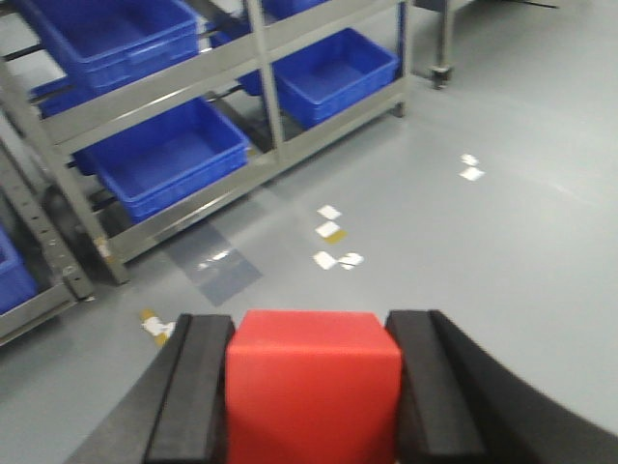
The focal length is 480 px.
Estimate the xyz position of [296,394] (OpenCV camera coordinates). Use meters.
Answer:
(-0.002, 0.034, 0.092)

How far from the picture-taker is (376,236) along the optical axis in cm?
155.5

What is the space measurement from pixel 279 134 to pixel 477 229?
655 millimetres

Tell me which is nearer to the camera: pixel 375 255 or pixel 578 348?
pixel 578 348

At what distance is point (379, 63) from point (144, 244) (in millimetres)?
994

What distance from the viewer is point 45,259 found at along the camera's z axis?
116.0cm

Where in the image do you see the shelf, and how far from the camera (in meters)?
(174, 92), 1.157 meters

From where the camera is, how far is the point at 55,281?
3.788ft

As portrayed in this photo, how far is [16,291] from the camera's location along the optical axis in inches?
41.98

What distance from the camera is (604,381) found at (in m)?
1.10

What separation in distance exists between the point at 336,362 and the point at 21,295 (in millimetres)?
1197

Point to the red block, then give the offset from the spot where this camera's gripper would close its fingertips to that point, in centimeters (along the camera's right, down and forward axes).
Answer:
(313, 387), offset (0.1, 0.3, -2.7)

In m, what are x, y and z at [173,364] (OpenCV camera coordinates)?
(-0.026, 0.029, 0.094)

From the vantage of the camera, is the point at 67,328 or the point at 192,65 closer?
the point at 192,65

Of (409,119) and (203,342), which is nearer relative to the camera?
(203,342)

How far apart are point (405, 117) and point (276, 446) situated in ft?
6.30

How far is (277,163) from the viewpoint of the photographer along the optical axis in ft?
4.71

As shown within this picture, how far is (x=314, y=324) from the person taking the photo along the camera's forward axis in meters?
0.10

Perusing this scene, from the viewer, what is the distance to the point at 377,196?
1648 millimetres
